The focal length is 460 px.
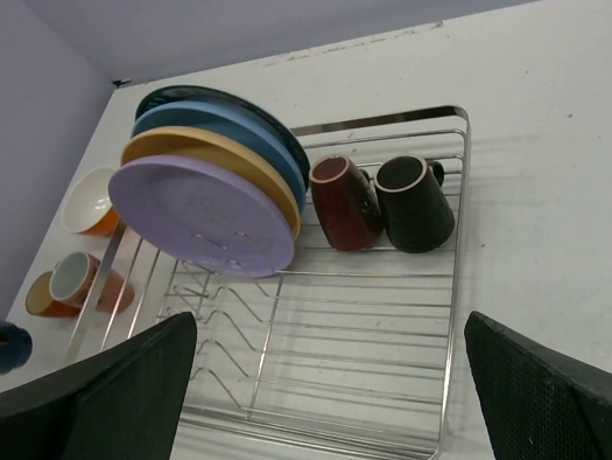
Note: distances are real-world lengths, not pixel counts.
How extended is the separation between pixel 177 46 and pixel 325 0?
1.007ft

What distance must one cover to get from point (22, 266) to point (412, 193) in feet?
2.439

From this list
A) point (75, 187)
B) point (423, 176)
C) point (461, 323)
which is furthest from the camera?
point (75, 187)

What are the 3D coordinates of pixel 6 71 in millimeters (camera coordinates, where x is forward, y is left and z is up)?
(817, 509, 268)

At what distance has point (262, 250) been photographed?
49.4 centimetres

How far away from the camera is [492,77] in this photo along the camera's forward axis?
544 millimetres

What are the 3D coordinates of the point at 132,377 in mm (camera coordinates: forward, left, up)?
(105, 40, -34)

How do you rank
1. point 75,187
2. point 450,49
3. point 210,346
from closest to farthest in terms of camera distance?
1. point 210,346
2. point 450,49
3. point 75,187

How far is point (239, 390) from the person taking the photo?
1.636ft

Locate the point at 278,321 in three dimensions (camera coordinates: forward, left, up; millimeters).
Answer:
(518, 31, -104)

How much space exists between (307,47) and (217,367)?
1.726 ft

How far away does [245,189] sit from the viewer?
409 mm

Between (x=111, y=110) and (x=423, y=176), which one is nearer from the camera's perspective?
(x=423, y=176)

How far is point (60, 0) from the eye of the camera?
0.830m

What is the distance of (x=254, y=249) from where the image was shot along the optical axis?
19.63 inches

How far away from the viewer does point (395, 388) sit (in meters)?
0.424

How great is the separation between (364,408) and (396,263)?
0.152 m

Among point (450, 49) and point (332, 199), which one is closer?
point (332, 199)

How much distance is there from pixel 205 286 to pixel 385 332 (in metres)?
0.244

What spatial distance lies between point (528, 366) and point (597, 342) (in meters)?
0.339

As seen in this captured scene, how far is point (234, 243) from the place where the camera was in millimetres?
506

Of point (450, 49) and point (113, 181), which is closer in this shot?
point (113, 181)

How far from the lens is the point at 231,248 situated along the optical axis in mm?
514
